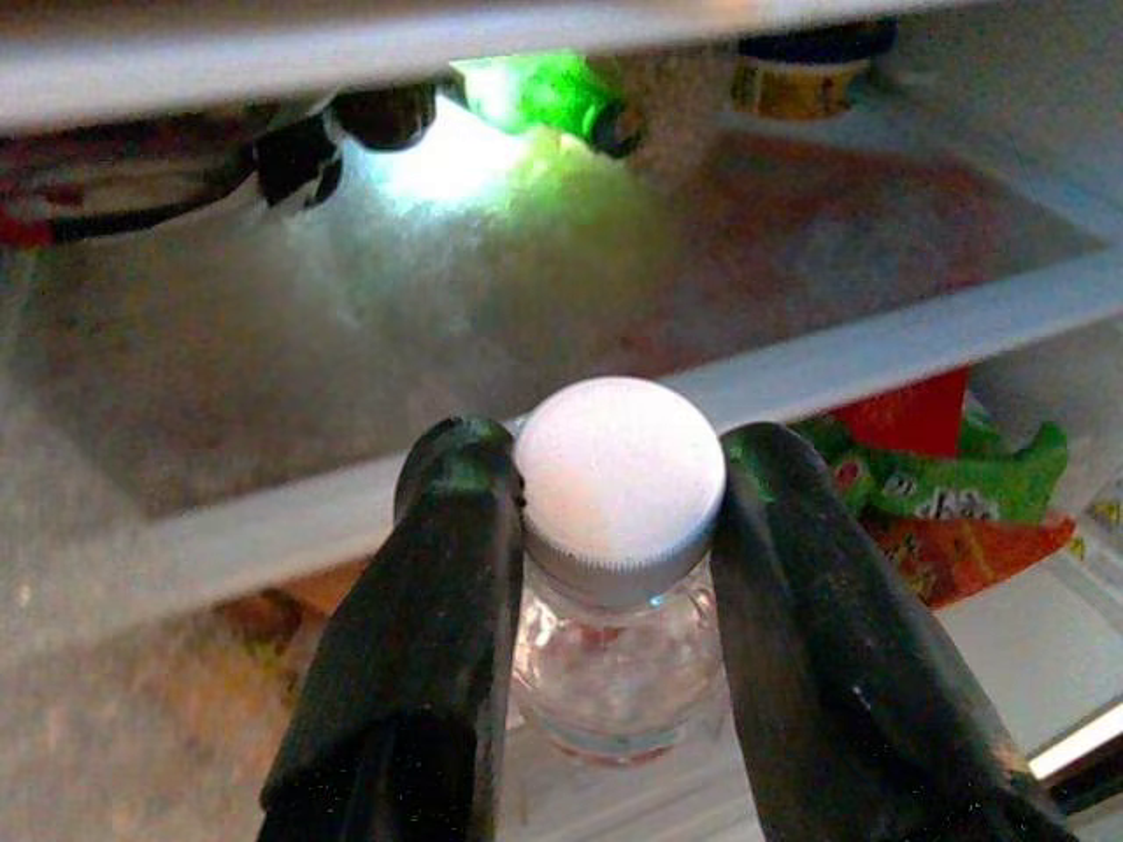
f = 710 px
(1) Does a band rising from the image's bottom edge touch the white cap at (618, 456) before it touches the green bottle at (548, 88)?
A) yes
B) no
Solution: A
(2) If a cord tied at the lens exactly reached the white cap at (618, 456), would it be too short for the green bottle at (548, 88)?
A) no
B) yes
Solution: B
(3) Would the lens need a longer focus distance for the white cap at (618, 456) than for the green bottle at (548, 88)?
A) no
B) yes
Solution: A
